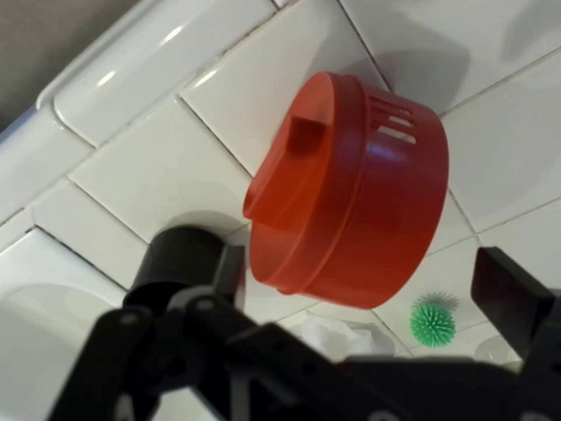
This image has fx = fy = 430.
**Question:** Which one is more in the foreground, the black cup at pixel <180, 257> or the green spiky ball at pixel <433, 324>?
**Answer:** The black cup

**Question:** Which one is more in the foreground, the red round container at pixel <373, 198> or the point at <366, 369>?
**Answer:** The point at <366, 369>

**Question:** Which one is more in the foreground, the point at <125, 140> or the point at <517, 251>?
**Answer:** The point at <125, 140>

**Question:** Which one is more in the foreground, the point at <132, 197> or the point at <556, 96>?
**Answer:** The point at <556, 96>

